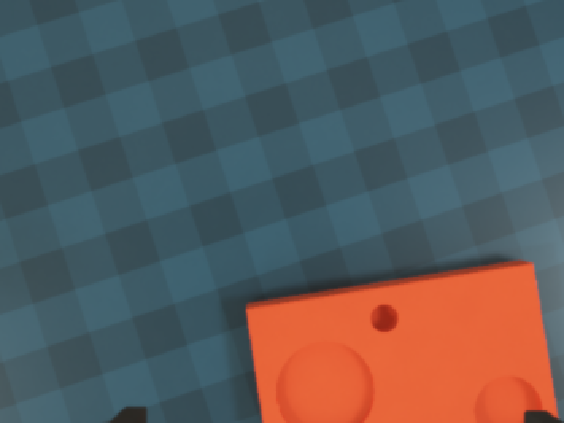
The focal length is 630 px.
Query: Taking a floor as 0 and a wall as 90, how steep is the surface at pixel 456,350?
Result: 0°
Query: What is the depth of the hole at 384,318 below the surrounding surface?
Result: 0.7 cm
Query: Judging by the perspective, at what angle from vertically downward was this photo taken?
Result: 1°
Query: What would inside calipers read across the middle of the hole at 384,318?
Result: 1.0 cm
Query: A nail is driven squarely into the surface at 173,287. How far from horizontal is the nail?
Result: 90°
